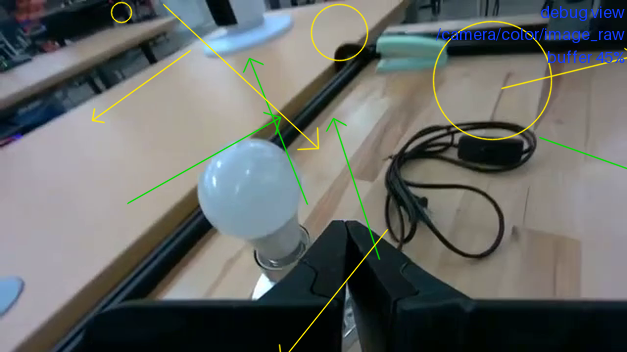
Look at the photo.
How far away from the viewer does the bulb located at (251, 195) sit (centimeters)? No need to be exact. Measured from the camera, the bulb located at (251, 195) is 17 cm away.
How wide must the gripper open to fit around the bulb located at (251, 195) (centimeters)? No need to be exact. The estimated width of the bulb located at (251, 195) is 6 cm.
